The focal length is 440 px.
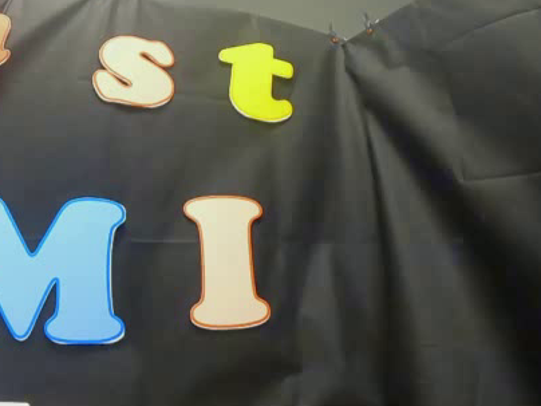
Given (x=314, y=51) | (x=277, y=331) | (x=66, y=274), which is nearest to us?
(x=66, y=274)

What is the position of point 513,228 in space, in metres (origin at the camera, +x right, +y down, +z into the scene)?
(0.434, 0.023, 0.685)

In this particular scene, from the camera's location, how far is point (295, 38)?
1213 mm

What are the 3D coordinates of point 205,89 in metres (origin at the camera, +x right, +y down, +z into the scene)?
(-0.142, -0.314, 0.995)

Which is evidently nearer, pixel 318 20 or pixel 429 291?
pixel 429 291

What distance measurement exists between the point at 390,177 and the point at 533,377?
56.6 cm

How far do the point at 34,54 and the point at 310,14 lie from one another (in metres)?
1.000

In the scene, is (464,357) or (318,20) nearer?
(464,357)

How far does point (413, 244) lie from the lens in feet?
2.836

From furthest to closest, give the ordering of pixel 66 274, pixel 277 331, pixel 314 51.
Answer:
pixel 314 51 → pixel 277 331 → pixel 66 274

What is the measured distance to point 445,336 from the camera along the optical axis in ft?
2.447

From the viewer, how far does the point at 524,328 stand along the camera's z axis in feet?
2.084

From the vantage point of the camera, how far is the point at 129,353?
70.2 centimetres

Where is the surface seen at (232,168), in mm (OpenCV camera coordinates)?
(-81, -88, 945)

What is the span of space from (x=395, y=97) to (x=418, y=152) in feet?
0.619

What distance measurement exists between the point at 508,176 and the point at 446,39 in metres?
0.405

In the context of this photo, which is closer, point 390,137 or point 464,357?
point 464,357

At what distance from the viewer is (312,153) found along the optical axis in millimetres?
1038

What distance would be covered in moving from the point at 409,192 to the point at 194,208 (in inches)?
18.28

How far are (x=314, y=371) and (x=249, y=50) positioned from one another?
918mm

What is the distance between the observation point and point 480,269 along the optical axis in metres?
0.743

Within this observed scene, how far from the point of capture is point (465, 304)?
2.460 feet

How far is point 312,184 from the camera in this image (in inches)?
39.58
